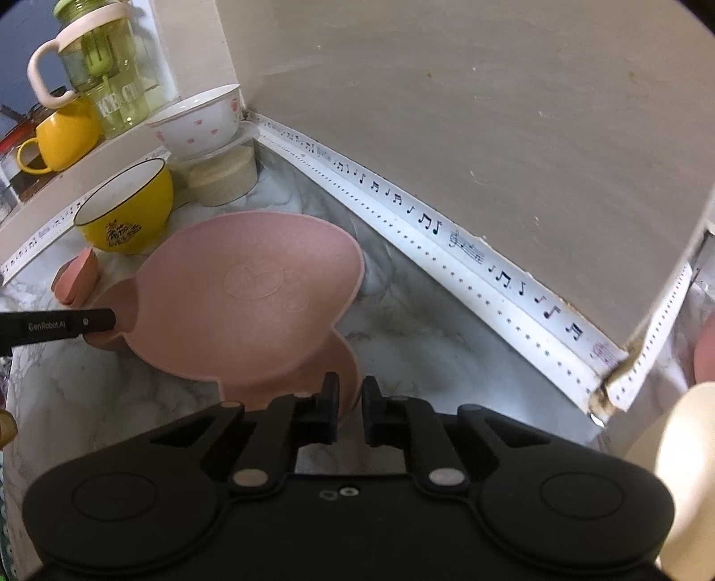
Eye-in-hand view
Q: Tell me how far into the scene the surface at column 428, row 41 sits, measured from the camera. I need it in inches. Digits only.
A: 4.0
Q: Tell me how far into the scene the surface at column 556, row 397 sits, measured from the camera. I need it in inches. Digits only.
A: 4.9
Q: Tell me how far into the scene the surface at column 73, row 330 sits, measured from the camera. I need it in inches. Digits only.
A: 6.3
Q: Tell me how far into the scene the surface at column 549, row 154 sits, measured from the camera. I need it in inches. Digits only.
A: 3.5
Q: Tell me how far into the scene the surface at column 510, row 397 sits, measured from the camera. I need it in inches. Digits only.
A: 6.3
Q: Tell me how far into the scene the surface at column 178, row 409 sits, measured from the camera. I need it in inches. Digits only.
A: 7.7
